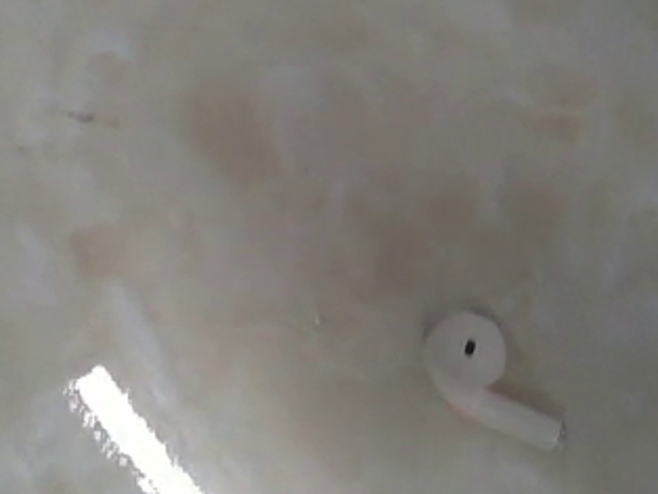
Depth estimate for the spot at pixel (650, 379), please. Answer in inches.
6.5 in, roughly.
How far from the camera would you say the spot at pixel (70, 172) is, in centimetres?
Maybe 17.7 cm.
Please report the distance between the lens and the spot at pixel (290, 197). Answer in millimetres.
173 mm, roughly.
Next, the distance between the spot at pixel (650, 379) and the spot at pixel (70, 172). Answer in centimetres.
Approximately 12.8 cm.
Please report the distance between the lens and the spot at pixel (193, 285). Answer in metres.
The depth is 0.174 m.
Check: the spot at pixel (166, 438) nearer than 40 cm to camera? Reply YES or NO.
YES
